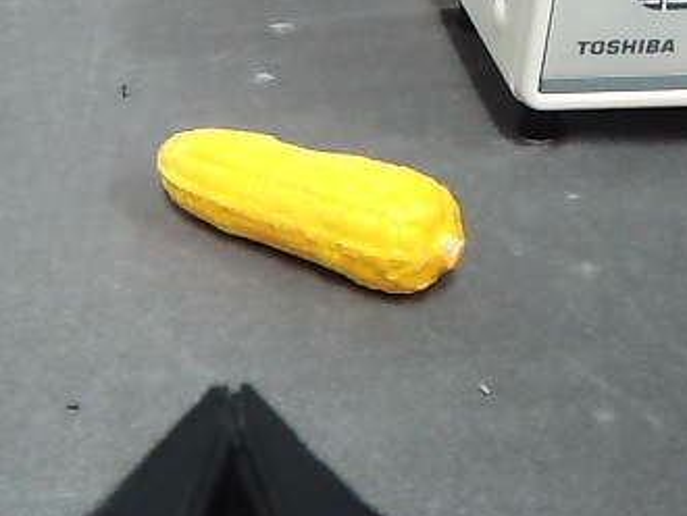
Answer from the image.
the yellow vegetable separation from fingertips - 22.4 cm
